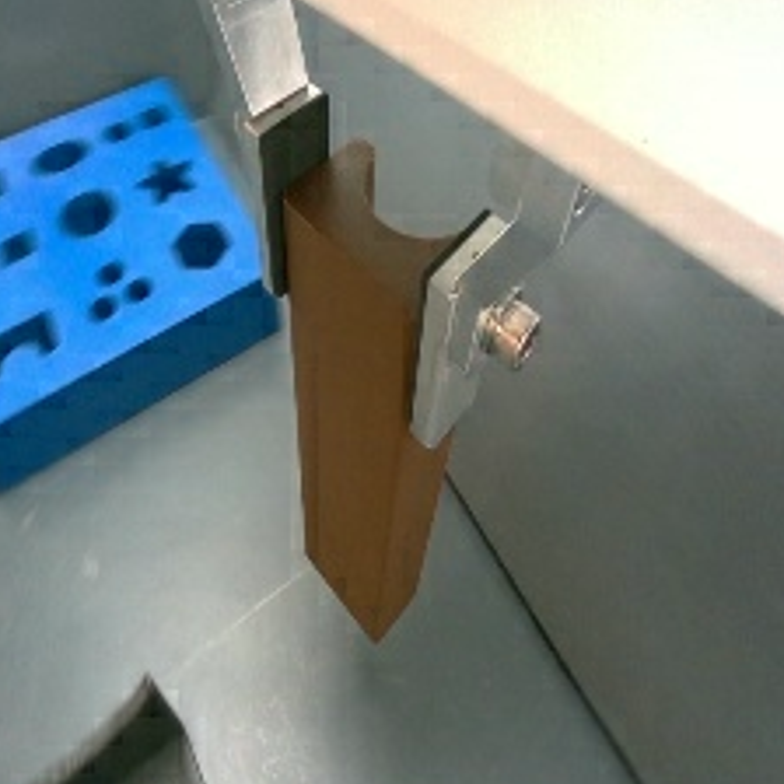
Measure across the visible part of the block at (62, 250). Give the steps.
Actual size ≈ 23.3 cm
Opposite edges: (7, 139), (142, 408)
Apparent size = sqrt((142 - 7)^2 + (408 - 139)^2) = 301 px
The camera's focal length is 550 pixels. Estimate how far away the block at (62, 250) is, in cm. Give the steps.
Distance from the camera = focal length * actual size / apparent size = 550 * 23.3 / 301 = 42.6 cm
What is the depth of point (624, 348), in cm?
31.1
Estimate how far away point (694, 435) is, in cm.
28.7
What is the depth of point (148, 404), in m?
0.410
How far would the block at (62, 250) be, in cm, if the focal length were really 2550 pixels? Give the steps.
Distance from the camera = focal length * actual size / apparent size = 2550 * 23.3 / 301 = 197.4 cm
